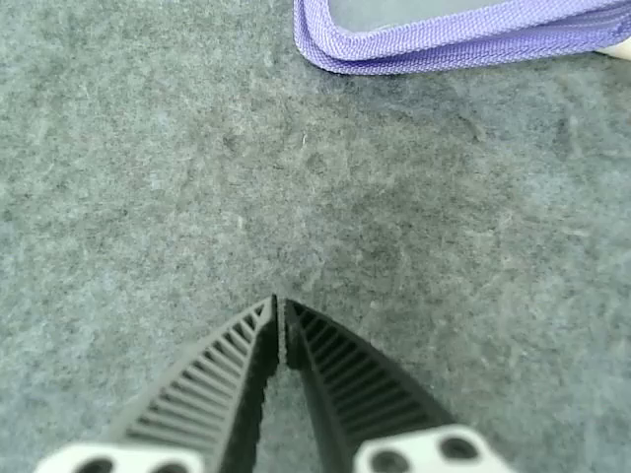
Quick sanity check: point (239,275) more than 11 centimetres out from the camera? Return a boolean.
True

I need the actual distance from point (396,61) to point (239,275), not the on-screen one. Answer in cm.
About 9.6 centimetres.

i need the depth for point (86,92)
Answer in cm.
About 15.7 centimetres.

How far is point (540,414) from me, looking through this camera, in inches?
About 6.1 inches.

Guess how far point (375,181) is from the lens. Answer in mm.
About 160 millimetres.

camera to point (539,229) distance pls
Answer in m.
About 0.162 metres.

